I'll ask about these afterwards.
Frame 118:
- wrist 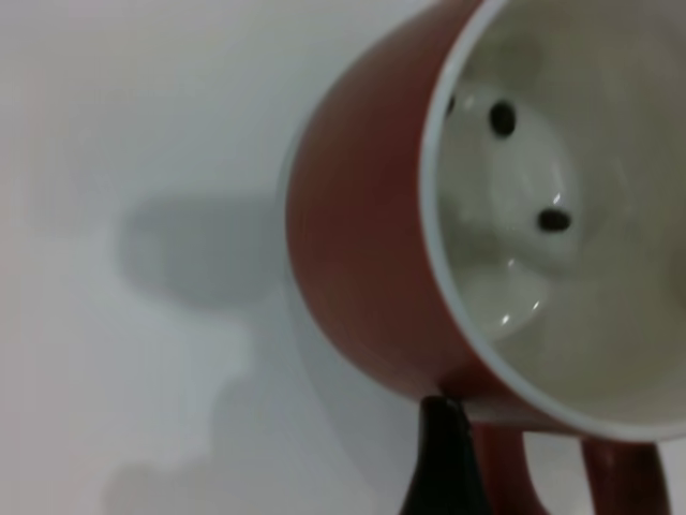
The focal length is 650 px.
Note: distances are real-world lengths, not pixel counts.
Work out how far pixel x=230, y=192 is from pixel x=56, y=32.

Approximately 5.9 cm.

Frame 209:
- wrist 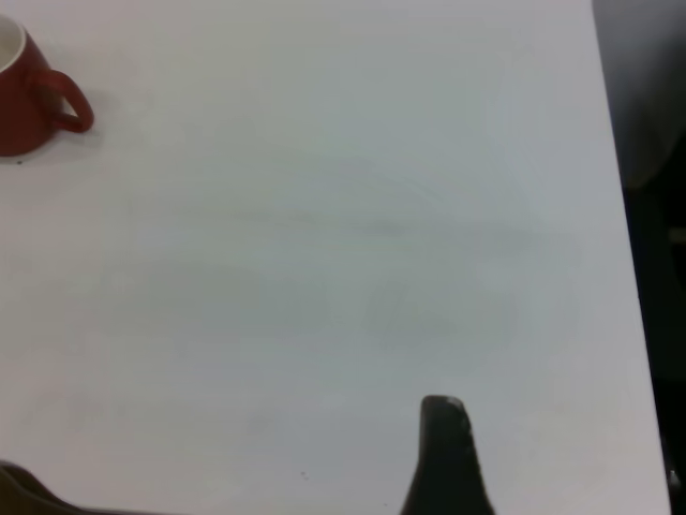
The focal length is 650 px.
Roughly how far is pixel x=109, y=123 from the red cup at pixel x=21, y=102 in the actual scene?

Approximately 8.2 cm.

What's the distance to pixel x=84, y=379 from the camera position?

Approximately 46.9 cm.

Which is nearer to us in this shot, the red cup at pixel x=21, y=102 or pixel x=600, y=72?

The red cup at pixel x=21, y=102.

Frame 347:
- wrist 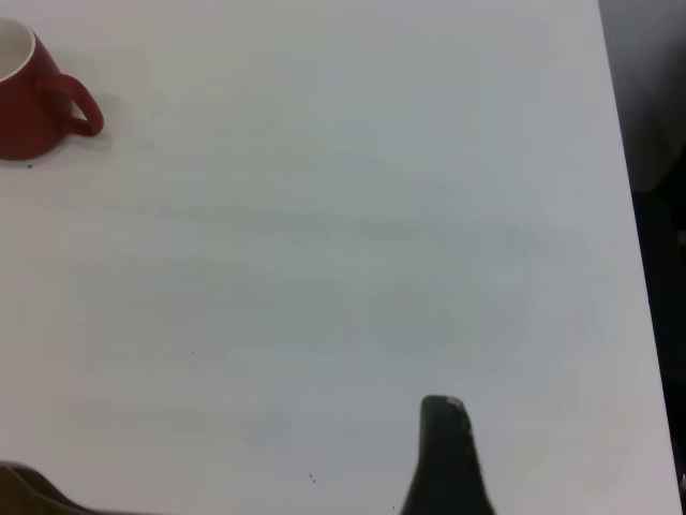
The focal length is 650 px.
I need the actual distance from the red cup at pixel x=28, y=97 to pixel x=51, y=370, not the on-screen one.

Approximately 21.0 cm.

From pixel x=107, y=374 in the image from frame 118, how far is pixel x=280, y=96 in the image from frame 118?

Approximately 8.8 cm.

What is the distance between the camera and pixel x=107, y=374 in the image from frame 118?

Approximately 17.1 cm.

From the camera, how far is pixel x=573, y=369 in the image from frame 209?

Approximately 49.0 cm.

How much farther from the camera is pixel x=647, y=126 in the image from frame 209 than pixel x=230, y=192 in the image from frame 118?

82.8 cm.

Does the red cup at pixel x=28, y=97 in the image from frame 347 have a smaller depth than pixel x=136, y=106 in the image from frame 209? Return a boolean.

True

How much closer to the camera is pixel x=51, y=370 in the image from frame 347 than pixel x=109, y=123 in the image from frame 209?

10.6 cm.

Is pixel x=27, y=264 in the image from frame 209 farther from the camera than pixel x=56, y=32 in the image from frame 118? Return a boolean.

True

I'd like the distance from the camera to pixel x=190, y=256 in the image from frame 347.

Approximately 52.2 cm.

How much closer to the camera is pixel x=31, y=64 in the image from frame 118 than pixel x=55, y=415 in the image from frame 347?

29.3 cm.

